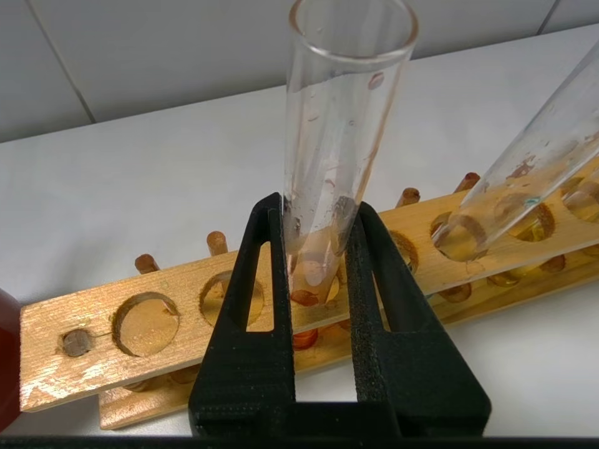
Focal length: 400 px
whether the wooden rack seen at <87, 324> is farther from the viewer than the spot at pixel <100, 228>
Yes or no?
no
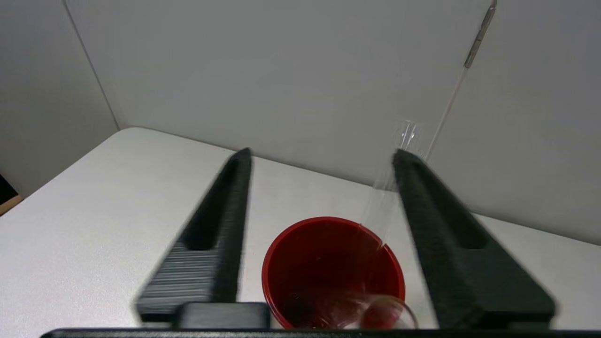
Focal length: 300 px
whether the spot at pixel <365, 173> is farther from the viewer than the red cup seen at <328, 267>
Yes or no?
yes
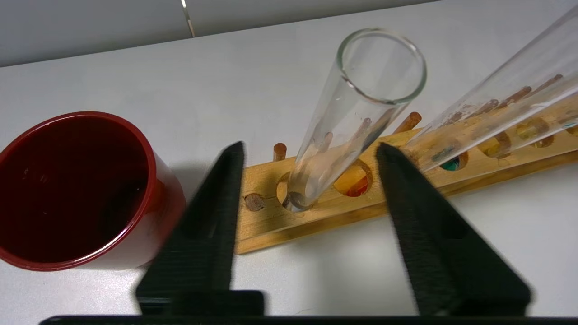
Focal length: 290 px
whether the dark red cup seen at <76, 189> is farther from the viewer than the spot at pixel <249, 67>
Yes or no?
no
